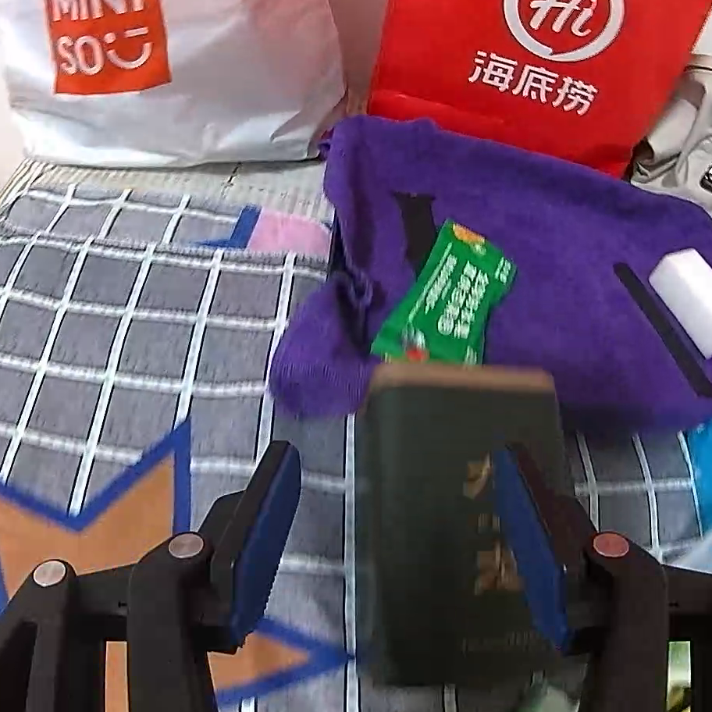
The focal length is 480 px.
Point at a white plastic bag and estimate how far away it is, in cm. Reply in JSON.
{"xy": [170, 8], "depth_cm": 17.8}
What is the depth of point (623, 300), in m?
0.321
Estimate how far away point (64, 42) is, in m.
0.184
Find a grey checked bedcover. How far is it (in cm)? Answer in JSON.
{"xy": [77, 336], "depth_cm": 21.3}
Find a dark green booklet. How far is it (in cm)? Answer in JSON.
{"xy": [460, 530], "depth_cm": 14.7}
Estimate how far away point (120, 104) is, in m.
0.222
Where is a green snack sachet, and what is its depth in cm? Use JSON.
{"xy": [449, 297], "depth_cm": 26.6}
